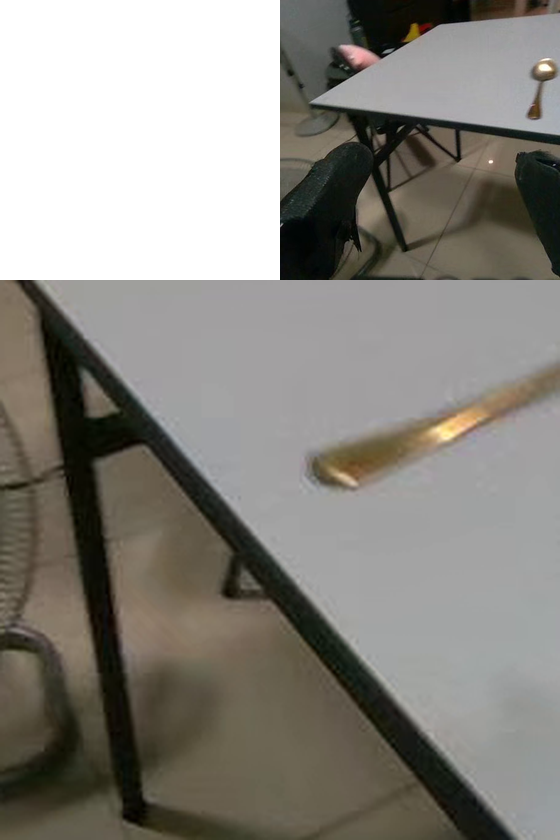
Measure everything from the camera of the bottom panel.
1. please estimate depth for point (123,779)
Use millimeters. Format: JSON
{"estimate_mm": 965}
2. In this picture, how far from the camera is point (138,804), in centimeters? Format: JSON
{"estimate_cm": 98.8}
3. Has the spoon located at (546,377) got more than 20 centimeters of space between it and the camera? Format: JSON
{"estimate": true}
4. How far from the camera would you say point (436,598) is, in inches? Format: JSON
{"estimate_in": 10.7}
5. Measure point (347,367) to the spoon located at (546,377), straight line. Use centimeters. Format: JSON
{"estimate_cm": 7.0}
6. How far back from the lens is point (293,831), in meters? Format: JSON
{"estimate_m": 0.975}
